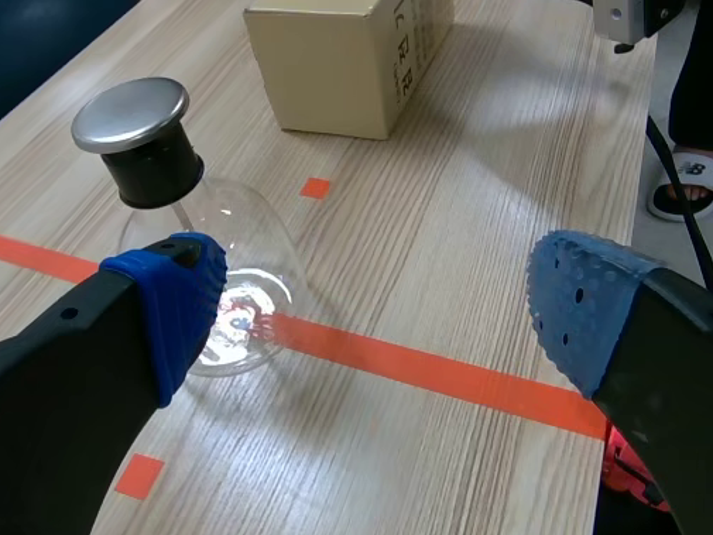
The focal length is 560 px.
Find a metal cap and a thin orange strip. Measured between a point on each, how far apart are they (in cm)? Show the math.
Metal cap: pixel (123, 117), depth ≈ 22.4 cm
Thin orange strip: pixel (524, 398), depth ≈ 26.7 cm
Offset in the image plane ≈ 21.8 cm
Depth offset = 26.7 − 22.4 = 4.3 cm
Distance = √(offset in the image plane² + depth offset²) = √(21.8² + 4.3²) = 22.2 cm
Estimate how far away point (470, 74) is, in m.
0.45
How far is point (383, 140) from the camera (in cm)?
41.8
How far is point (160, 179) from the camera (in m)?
0.24
